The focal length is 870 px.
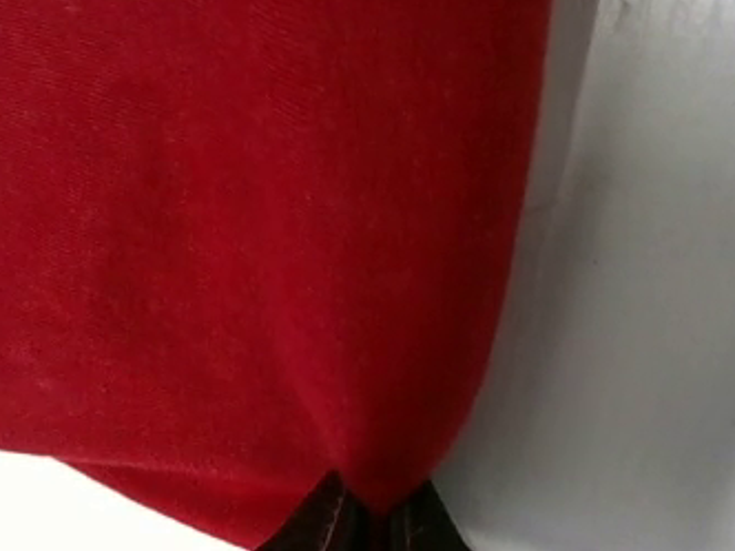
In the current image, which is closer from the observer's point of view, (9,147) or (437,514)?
(437,514)

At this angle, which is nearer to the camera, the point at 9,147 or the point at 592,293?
the point at 592,293

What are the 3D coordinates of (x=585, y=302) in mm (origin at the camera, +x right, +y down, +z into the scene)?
(30, 4, 117)

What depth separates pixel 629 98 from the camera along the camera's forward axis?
0.104 metres

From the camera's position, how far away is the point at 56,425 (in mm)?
161

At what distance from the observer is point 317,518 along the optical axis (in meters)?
0.114

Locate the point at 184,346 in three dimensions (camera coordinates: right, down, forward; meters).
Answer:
(-0.030, 0.012, 0.144)

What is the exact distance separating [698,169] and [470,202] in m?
0.028

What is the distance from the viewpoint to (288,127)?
11.8 centimetres

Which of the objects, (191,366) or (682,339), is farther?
(191,366)

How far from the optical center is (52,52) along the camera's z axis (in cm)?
12.9

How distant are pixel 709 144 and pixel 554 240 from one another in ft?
0.076

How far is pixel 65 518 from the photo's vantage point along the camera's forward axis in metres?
0.205

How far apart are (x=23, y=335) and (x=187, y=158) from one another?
4.9 cm

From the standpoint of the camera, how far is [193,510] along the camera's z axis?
0.550ft

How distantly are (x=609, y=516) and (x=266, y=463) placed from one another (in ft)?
0.192

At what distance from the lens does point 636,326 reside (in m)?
0.115

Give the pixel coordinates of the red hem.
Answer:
(160, 175)
